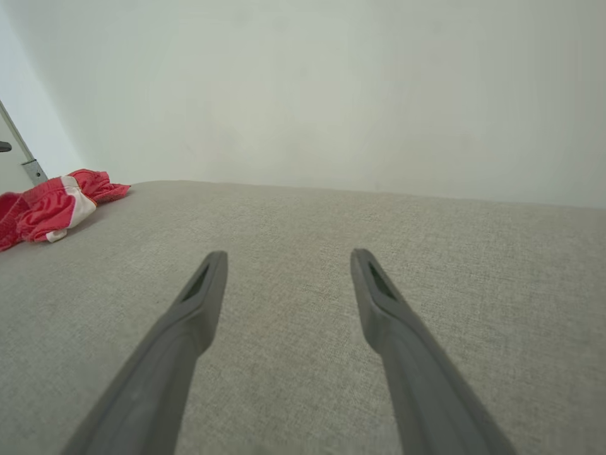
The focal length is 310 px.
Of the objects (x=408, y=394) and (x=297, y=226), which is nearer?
(x=408, y=394)

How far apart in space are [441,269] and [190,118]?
2.081 ft

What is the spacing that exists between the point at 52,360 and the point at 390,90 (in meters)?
0.46

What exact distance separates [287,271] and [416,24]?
0.36 m

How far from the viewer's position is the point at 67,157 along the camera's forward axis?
3.475 feet

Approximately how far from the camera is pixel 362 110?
46.9 centimetres

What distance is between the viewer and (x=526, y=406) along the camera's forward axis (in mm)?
106

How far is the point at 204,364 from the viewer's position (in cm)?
15.0

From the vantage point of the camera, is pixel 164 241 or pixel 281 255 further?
pixel 164 241

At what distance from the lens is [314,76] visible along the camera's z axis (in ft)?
1.59

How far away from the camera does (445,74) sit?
0.39 m

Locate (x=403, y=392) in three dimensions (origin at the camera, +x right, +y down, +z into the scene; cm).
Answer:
(2.2, 3.7, 6.6)

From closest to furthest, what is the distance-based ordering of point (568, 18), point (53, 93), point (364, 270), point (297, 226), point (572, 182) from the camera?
point (364, 270), point (297, 226), point (568, 18), point (572, 182), point (53, 93)

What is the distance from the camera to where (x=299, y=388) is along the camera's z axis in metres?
0.13

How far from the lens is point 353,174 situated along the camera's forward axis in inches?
20.62

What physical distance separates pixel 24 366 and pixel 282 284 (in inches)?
6.53

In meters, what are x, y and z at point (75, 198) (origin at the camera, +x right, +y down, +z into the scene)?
(-0.266, -0.035, 0.357)

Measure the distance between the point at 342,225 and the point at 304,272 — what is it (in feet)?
0.23

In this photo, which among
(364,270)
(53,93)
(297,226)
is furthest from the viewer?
(53,93)

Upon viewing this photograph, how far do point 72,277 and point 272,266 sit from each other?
179 mm

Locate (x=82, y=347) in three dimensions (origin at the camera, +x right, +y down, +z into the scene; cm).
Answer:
(-13.3, 7.2, 17.8)

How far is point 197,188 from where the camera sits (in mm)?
427

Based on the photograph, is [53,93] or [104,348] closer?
[104,348]
